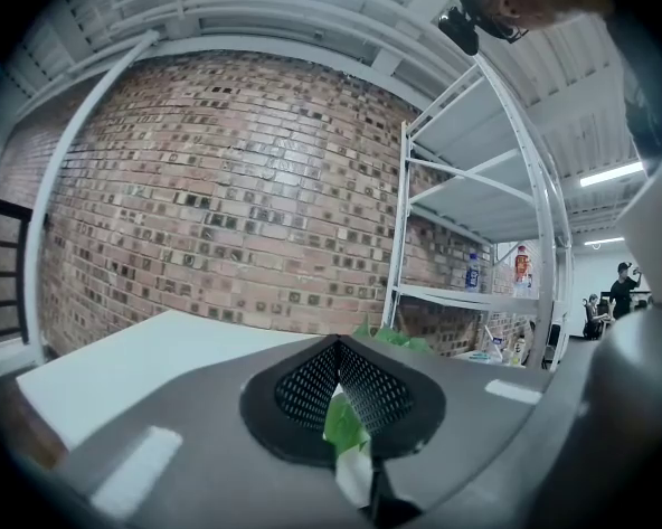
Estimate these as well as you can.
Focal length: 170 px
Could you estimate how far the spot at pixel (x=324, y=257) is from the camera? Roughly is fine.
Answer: approx. 71 centimeters
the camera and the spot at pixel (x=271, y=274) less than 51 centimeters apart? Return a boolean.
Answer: false
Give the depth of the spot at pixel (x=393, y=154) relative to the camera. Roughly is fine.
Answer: approx. 82 centimeters
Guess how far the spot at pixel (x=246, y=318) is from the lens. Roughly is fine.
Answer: approx. 63 centimeters
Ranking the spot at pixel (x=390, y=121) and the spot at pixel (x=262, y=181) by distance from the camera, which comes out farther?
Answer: the spot at pixel (x=390, y=121)
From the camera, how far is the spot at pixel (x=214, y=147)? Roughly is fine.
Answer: approx. 58 centimeters
